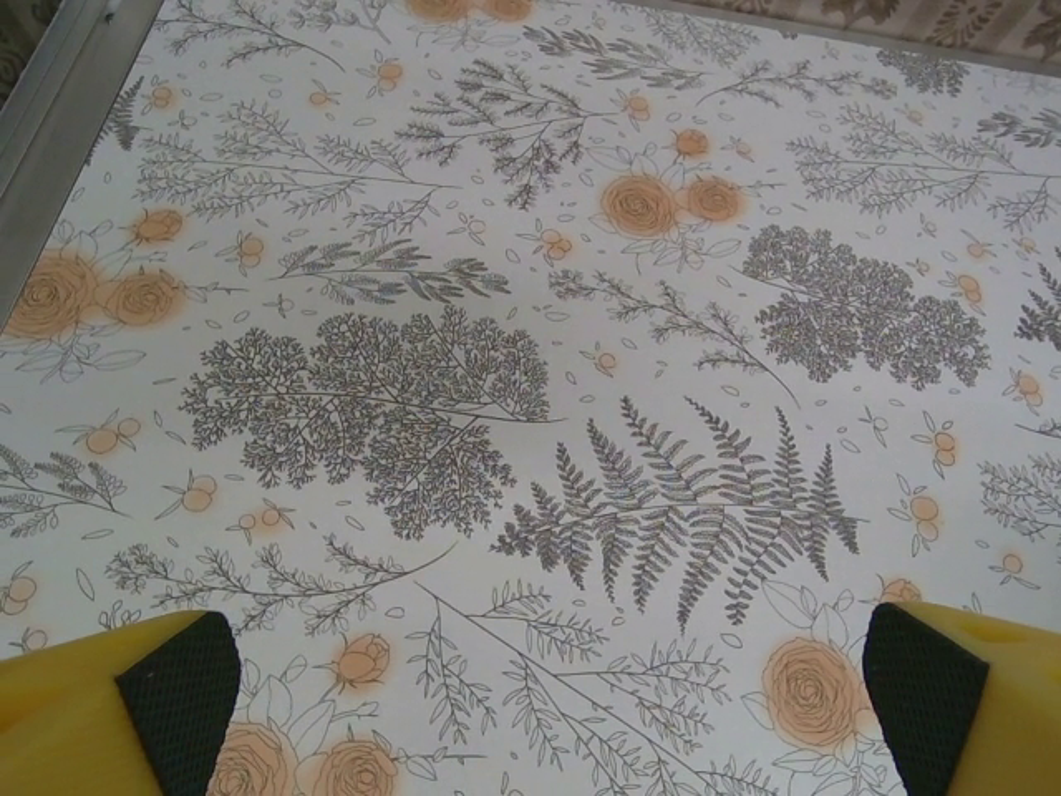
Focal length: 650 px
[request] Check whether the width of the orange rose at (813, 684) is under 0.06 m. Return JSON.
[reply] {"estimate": true}
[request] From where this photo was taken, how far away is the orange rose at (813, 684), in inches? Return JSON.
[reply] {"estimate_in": 10.0}
